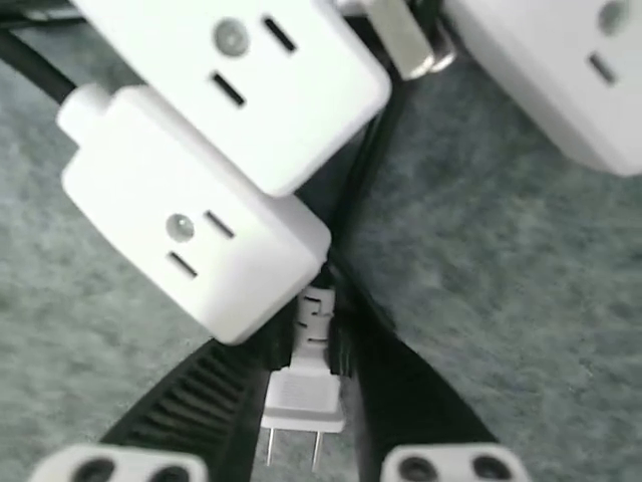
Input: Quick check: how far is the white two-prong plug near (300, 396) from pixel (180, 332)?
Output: 37 millimeters
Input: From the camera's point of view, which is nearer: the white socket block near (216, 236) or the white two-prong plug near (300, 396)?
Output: the white socket block
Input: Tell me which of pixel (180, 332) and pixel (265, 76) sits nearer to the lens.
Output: pixel (265, 76)
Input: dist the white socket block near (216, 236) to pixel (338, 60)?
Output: 40 millimeters
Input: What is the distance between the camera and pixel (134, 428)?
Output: 80 millimeters
